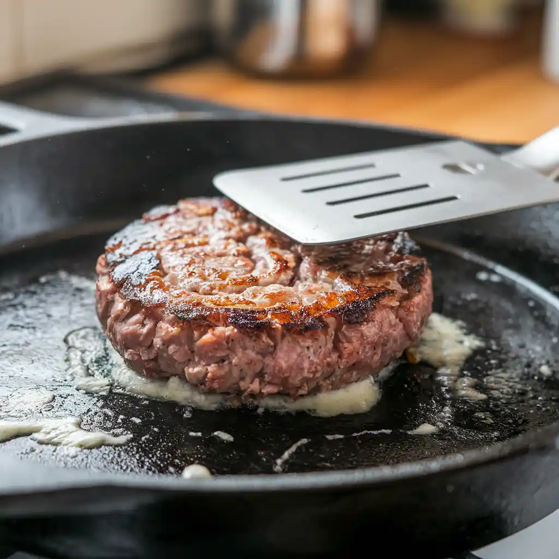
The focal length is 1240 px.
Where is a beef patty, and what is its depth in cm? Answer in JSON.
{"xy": [255, 301], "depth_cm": 38.2}
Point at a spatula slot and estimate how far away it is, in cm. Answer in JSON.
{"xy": [406, 207], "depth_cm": 42.3}
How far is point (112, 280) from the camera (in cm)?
40.0
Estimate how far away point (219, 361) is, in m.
0.375
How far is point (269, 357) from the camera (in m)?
0.375
